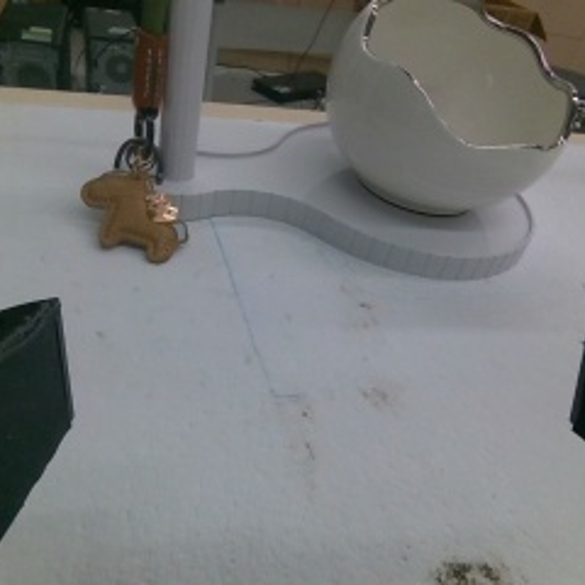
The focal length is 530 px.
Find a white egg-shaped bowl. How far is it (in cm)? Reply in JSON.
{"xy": [452, 106], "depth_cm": 34.5}
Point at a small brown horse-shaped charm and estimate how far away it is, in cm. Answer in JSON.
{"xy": [140, 213], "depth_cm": 25.8}
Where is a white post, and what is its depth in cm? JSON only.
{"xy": [186, 127], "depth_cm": 27.1}
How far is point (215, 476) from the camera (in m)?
0.172
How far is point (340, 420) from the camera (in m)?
0.199
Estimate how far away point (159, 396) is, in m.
0.193
